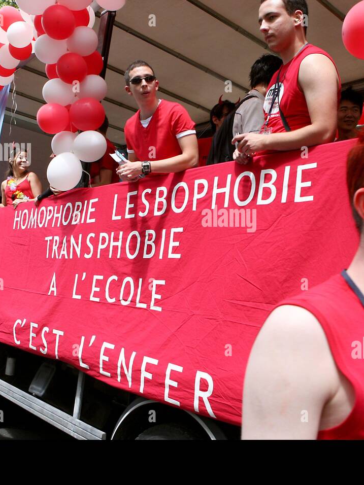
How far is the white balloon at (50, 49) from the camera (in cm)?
381.8
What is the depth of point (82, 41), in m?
3.768
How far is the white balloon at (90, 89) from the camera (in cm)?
377.7
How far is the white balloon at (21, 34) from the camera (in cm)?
430.5
